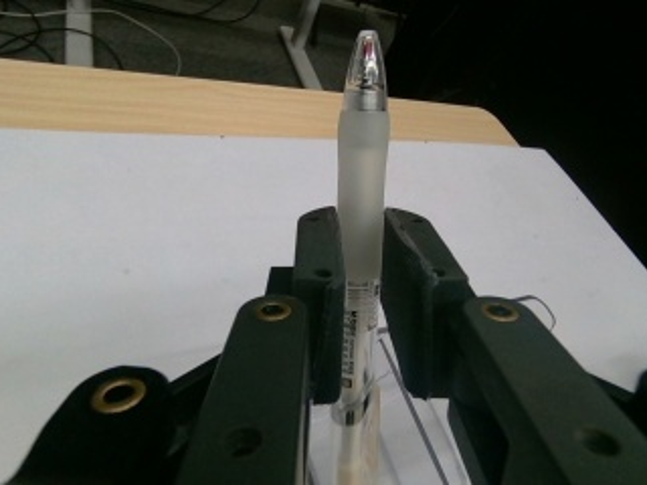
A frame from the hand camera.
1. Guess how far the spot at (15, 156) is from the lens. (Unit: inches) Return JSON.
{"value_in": 10.1}
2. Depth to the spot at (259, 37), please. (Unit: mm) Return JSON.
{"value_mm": 1625}
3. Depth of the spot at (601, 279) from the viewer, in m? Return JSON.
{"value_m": 0.407}
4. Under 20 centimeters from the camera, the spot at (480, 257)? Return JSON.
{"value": false}
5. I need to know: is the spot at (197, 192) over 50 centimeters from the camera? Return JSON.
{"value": false}
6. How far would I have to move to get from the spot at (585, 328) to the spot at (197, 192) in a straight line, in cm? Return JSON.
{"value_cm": 32.2}
